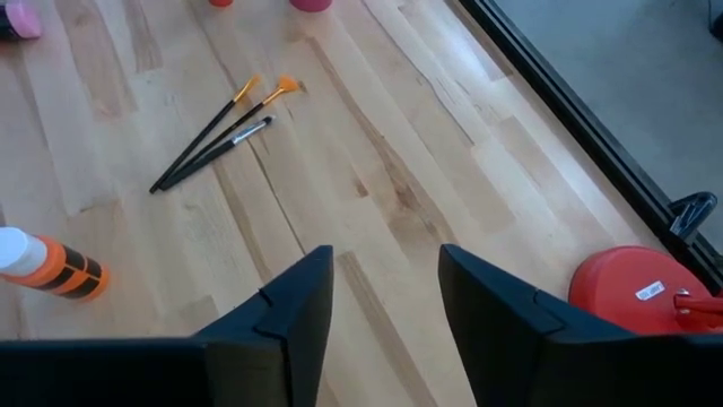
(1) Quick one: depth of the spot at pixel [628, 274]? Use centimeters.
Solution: 35.7 centimeters
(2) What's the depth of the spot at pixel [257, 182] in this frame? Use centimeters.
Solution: 37.1 centimeters
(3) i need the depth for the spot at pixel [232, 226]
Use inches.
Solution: 13.7 inches
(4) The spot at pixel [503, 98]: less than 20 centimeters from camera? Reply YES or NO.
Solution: NO
